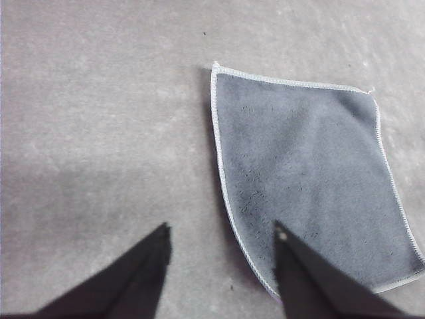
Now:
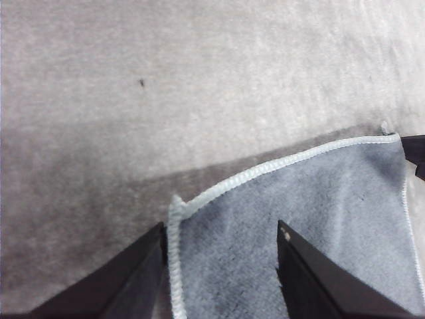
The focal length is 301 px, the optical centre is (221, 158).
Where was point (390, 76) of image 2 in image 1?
[369, 68]
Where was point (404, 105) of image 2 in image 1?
[384, 88]
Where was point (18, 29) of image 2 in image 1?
[162, 7]
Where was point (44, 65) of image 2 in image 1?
[170, 19]
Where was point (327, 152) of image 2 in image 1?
[307, 88]
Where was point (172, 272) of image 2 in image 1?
[212, 99]
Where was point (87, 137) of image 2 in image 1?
[182, 45]
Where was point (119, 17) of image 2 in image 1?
[198, 10]
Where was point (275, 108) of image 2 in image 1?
[274, 61]
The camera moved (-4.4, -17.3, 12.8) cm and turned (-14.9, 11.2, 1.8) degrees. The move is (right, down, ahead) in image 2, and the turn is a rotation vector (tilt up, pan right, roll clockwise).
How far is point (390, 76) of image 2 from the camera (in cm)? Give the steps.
Match in image 1: (369, 68)
Lens distortion: small
With the camera's turn undone = (369, 68) rotated by (14.9, -11.2, -1.8) degrees = (310, -20)
Disparity in y = -20 - 76 = -96 px
Pixels from centre = -20 - 158 = -178 px
Depth = (focal length * move down - pixels from centre * move ahead) / disparity = (301 * (-17.3) - (-178) * 12.8) / (-96) = (-5207.3 - (-2278.4)) / (-96) = -2928.9 / (-96) = 30.5 cm
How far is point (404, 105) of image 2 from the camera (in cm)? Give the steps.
Match in image 1: (384, 88)
Lens distortion: small
With the camera's turn undone = (384, 88) rotated by (14.9, -11.2, -1.8) degrees = (323, 4)
Disparity in y = 4 - 105 = -101 px
Pixels from centre = 4 - 158 = -154 px
Depth = (focal length * move down - pixels from centre * move ahead) / disparity = (301 * (-17.3) - (-154) * 12.8) / (-101) = (-5207.3 - (-1971.2)) / (-101) = -3236.1 / (-101) = 32.0 cm
